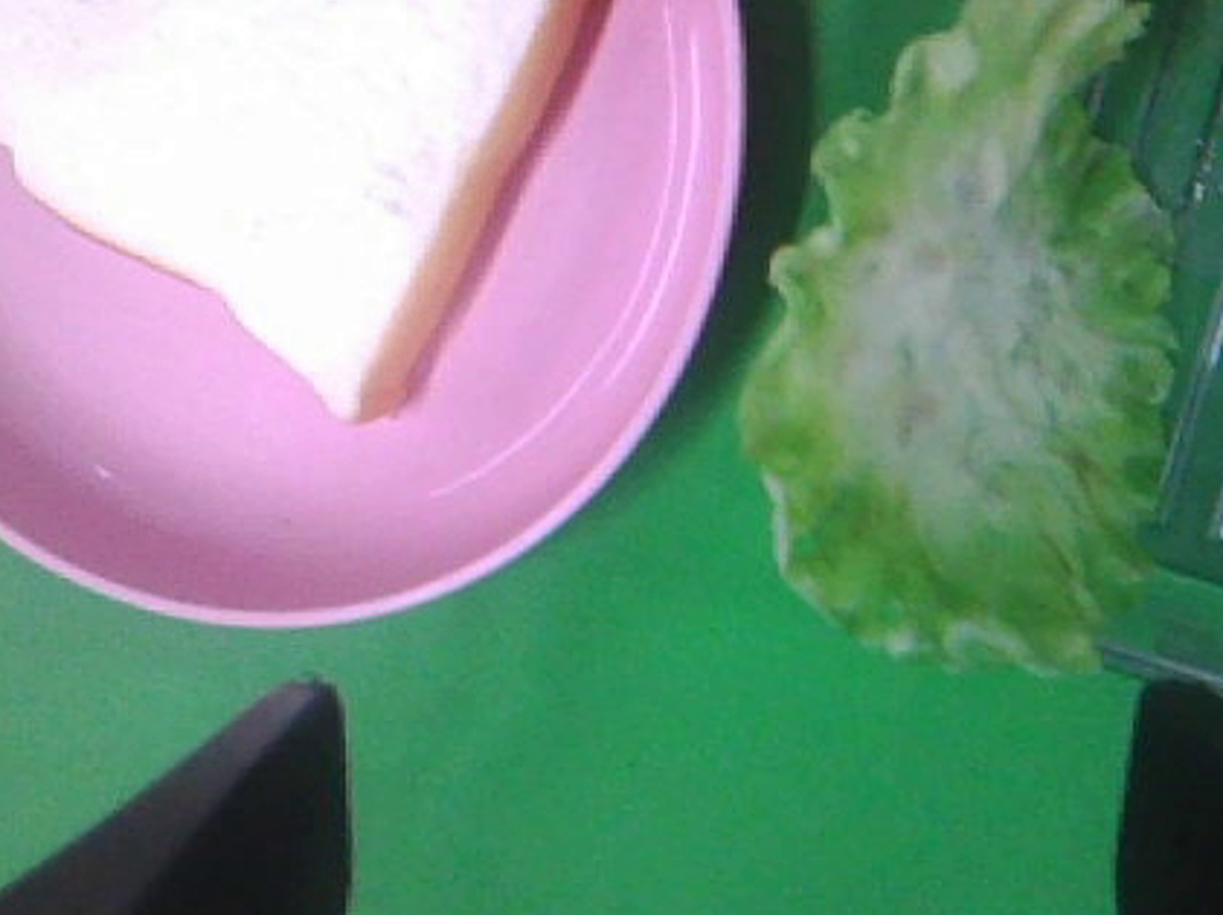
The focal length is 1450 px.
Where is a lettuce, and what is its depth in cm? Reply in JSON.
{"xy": [960, 376], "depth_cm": 22.7}
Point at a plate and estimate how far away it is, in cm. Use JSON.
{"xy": [71, 390], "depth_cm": 31.1}
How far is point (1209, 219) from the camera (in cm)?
25.9
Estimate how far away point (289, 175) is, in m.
0.27
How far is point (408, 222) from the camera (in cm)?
27.2
